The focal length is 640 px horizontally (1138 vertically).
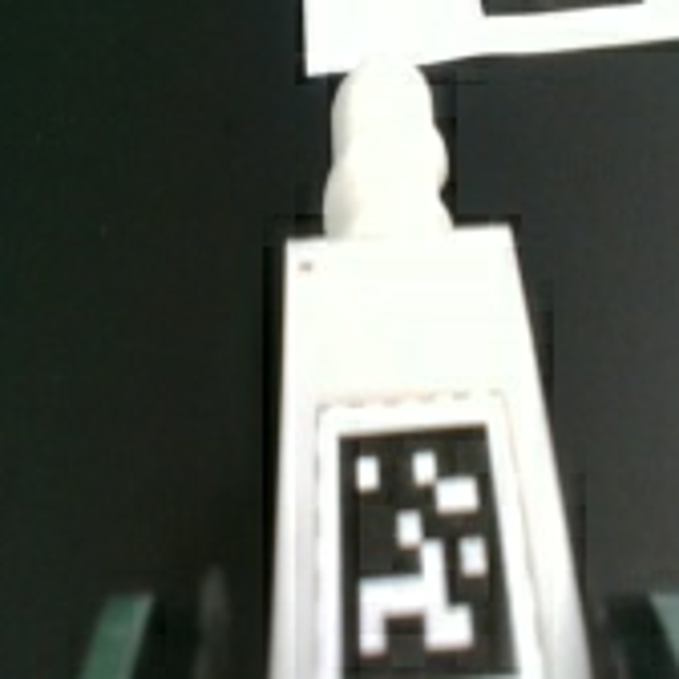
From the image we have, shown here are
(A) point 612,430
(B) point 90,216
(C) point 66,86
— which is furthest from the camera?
(C) point 66,86

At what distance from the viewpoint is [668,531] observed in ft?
0.382

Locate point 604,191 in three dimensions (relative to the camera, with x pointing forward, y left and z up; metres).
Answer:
(0.154, -0.065, 0.020)

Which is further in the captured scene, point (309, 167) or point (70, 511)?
point (309, 167)

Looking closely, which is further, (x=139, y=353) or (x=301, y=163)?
(x=301, y=163)

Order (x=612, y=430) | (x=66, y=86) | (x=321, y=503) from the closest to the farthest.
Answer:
1. (x=321, y=503)
2. (x=612, y=430)
3. (x=66, y=86)

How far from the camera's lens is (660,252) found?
145 millimetres

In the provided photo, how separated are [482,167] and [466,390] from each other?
86 millimetres

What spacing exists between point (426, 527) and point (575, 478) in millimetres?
55

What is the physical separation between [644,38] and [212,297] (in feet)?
0.419

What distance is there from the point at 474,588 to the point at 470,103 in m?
0.109

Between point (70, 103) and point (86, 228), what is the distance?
1.25 inches

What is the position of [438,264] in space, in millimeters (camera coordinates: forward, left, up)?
(85, -13, 6)

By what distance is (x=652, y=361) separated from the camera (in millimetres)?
132

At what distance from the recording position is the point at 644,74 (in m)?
0.171

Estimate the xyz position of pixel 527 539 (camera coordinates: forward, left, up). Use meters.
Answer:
(0.078, -0.023, -0.014)

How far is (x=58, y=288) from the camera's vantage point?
0.148m

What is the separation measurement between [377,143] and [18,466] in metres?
0.080

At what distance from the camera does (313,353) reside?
9.0cm

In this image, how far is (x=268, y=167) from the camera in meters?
0.162

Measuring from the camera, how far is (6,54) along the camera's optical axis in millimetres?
186

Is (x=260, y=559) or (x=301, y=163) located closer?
(x=260, y=559)

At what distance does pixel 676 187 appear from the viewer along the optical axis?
15.3 centimetres
